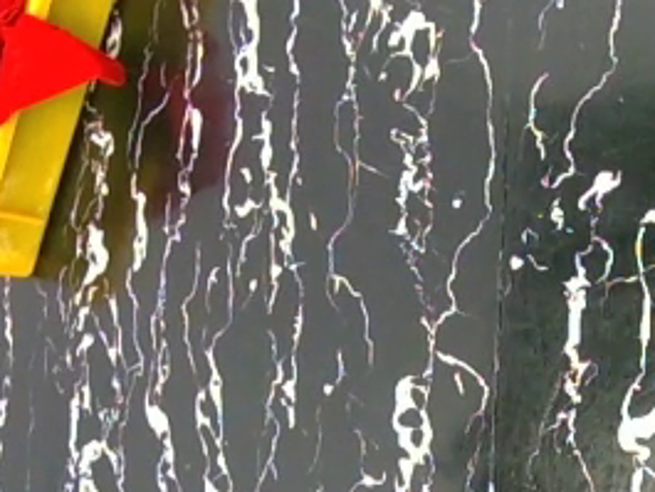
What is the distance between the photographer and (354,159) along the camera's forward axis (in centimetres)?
54.3

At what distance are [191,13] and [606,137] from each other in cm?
33.5

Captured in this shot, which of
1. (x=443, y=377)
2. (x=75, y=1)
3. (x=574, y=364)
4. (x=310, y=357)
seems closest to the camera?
(x=574, y=364)

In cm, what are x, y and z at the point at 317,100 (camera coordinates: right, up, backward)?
(-0.4, 8.1, -57.2)

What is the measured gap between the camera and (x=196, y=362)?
2.028ft

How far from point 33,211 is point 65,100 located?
0.276 ft

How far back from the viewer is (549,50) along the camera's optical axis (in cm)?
46.1

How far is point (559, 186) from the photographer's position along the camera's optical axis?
44.3 cm

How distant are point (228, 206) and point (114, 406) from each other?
0.553ft

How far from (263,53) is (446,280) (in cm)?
20.7

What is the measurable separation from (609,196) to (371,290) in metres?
0.145

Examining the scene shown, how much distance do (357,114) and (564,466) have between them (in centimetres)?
22.9

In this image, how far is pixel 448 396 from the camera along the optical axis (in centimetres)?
47.1

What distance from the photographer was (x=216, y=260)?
2.026ft

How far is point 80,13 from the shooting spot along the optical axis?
720mm

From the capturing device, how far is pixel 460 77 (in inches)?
19.56

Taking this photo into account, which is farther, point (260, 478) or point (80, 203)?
point (80, 203)

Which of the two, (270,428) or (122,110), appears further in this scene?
(122,110)

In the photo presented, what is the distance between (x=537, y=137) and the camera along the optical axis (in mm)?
457

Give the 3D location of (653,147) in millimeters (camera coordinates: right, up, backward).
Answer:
(140, 43, -413)

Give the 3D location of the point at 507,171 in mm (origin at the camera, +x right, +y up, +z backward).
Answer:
(87, 35, -466)

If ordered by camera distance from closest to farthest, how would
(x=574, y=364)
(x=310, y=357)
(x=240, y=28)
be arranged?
(x=574, y=364)
(x=310, y=357)
(x=240, y=28)

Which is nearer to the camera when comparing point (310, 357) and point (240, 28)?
point (310, 357)
